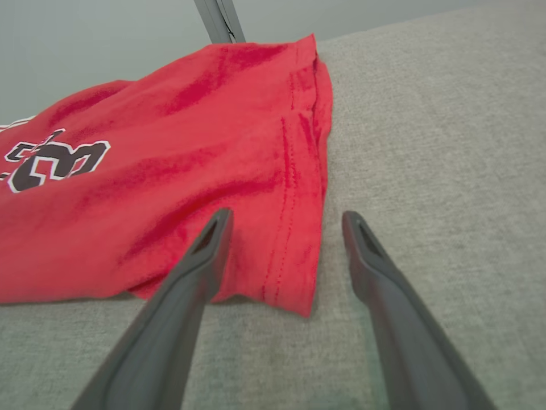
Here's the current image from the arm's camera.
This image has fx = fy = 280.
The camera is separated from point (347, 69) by 20.3 cm.
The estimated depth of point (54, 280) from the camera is 13.7 cm.
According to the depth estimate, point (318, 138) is 15.3 cm from the camera.
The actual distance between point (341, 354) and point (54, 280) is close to 13.6 cm.
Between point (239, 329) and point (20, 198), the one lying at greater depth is point (20, 198).
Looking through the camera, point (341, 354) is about 9.1 cm away.
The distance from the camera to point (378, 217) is 11.7 cm.
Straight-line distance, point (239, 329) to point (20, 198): 16.3 cm.
